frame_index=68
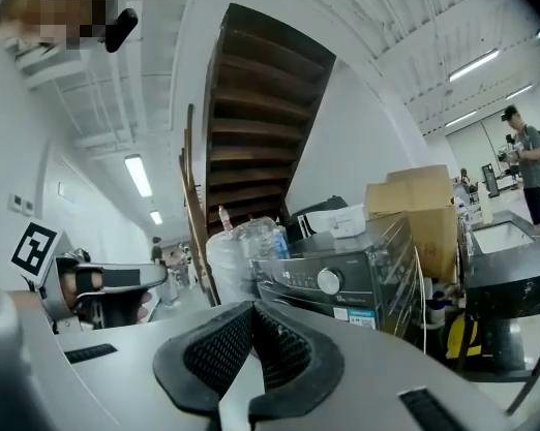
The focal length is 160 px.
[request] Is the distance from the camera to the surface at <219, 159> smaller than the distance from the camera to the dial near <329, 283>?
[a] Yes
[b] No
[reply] b
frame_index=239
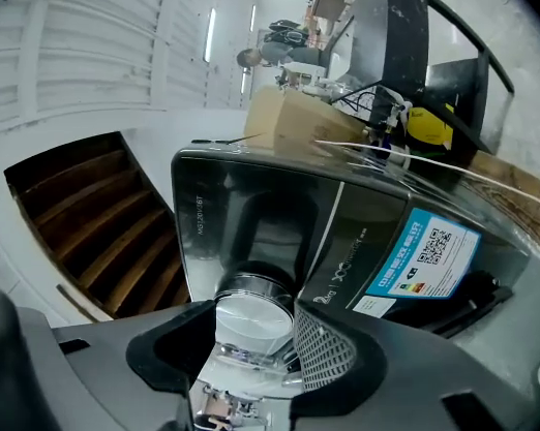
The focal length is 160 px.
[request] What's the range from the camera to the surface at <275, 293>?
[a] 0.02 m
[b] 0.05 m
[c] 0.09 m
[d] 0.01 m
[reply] c
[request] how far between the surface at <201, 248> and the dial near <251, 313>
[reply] 0.05 m
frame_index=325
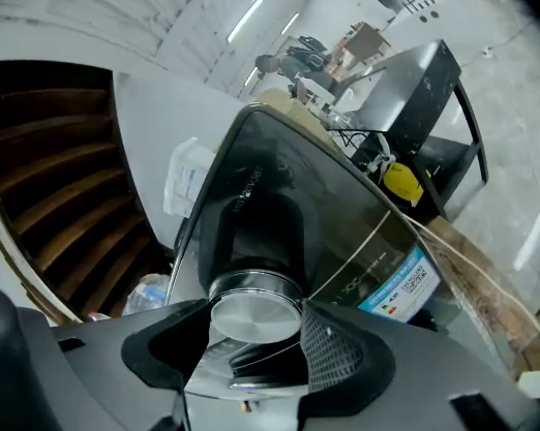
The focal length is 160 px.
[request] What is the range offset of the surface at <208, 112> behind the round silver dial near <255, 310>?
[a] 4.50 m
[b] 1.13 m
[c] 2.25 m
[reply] b
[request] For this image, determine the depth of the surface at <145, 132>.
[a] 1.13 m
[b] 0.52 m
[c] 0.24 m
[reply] a
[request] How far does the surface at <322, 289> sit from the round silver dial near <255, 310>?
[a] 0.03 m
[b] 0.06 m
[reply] b
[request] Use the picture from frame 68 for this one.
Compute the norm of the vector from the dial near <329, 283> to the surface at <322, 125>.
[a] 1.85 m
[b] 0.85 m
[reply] a
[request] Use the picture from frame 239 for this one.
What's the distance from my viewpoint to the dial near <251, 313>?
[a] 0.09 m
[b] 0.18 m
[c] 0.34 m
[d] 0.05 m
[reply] a
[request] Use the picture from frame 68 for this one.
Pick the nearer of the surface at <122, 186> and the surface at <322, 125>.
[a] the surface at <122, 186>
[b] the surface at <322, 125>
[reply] b
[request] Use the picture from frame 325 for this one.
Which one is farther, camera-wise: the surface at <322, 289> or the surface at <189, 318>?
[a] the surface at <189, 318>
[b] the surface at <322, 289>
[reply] b
